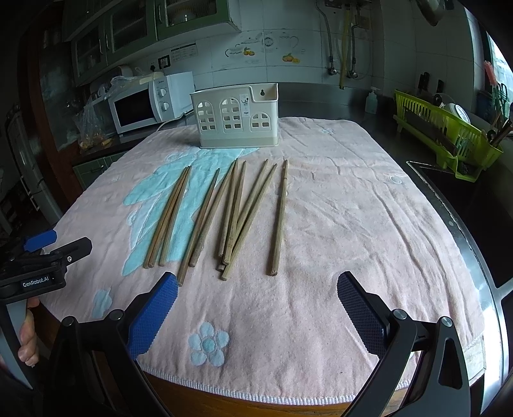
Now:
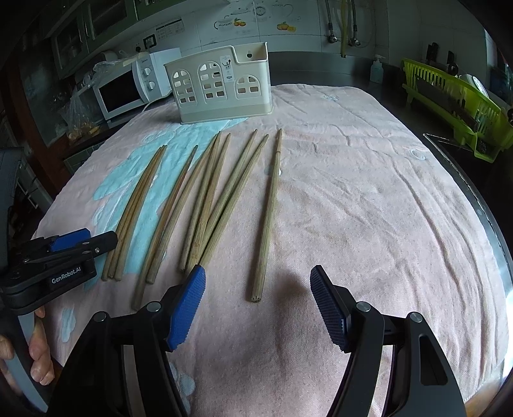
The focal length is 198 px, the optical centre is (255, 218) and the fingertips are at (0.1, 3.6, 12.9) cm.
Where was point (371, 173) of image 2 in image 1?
[354, 195]
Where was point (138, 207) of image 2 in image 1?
[174, 212]
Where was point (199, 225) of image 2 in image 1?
[231, 226]
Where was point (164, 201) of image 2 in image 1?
[197, 210]
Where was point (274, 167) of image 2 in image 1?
[283, 189]
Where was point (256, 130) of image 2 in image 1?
[267, 160]
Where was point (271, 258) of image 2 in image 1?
[283, 249]
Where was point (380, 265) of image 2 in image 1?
[357, 255]
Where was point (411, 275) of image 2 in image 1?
[381, 262]
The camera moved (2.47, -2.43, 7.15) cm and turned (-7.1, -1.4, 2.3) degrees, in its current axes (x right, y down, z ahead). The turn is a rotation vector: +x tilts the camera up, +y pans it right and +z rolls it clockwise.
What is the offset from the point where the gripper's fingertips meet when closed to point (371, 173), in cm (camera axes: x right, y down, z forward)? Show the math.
In image 1: (354, 195)
Lens distortion: too large to triangulate
Depth by eye ≈ 19.6 cm
Right of the camera ≈ 13.3 cm
Down from the camera ≈ -5.2 cm
From the fingertips = (right, down, depth) − fingertips = (13.3, -5.2, 19.6) − (0.1, 3.6, 12.9) = (13.2, -8.8, 6.7) cm
If I closed now, would that point be between the fingertips? no
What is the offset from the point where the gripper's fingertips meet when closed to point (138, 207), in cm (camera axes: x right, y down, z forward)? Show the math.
In image 1: (174, 212)
Lens distortion: too large to triangulate
Depth by eye ≈ 20.4 cm
Right of the camera ≈ -13.9 cm
Down from the camera ≈ -1.3 cm
From the fingertips = (right, down, depth) − fingertips = (-13.9, -1.3, 20.4) − (0.1, 3.6, 12.9) = (-14.0, -4.9, 7.5) cm
If I closed now, would that point be between the fingertips? no
